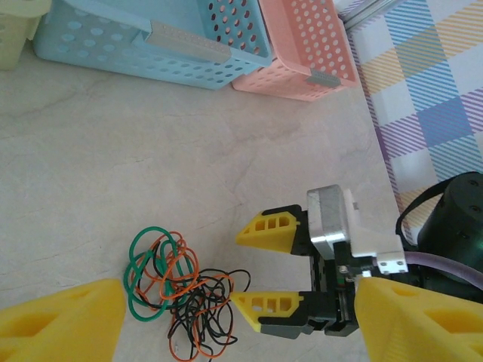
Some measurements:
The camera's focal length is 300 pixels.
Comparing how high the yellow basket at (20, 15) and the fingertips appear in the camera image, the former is higher.
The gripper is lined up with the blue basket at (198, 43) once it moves 3.1 cm to the left and 6.9 cm up.
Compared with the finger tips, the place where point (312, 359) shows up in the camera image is lower.
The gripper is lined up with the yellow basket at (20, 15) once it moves 11.6 cm to the left and 8.3 cm up.
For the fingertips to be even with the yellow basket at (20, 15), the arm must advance 11.2 cm.
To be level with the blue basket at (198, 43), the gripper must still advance 19.6 cm.
